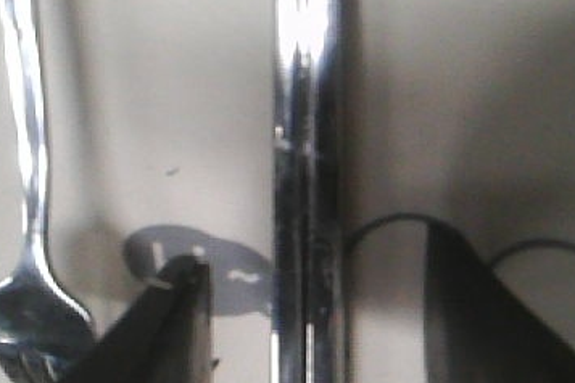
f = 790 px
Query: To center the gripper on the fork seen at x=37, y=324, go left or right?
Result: Left.
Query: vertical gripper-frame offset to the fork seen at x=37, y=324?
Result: Down: 20 mm.
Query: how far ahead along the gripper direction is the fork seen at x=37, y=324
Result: Around 24 mm.
